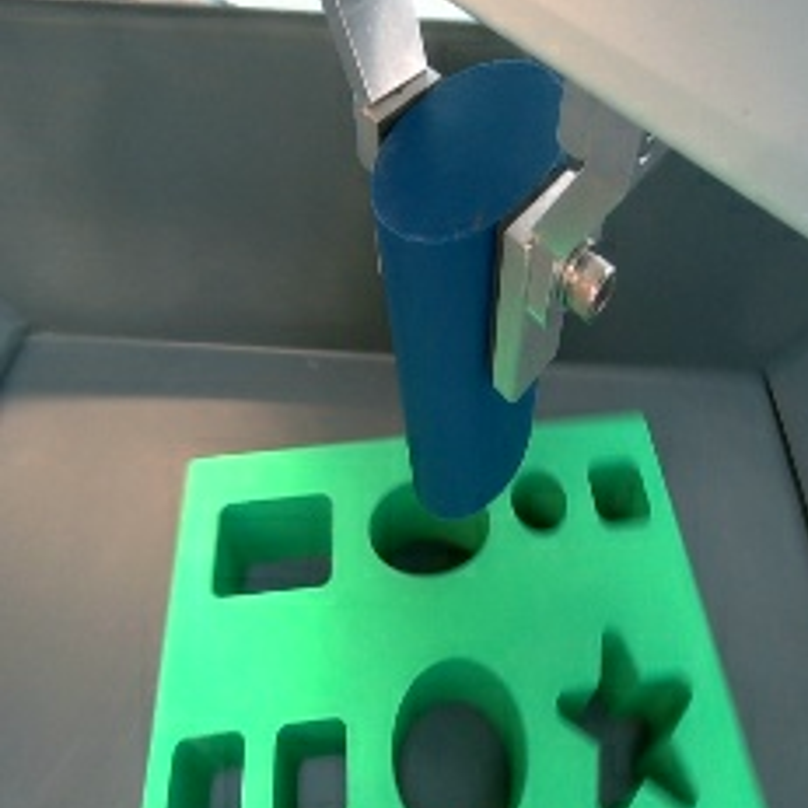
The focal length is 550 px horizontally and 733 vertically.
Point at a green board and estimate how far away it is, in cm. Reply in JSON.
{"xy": [320, 620], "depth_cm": 23.1}
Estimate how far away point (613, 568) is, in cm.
24.6
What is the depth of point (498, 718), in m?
0.246
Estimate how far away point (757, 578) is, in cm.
29.9
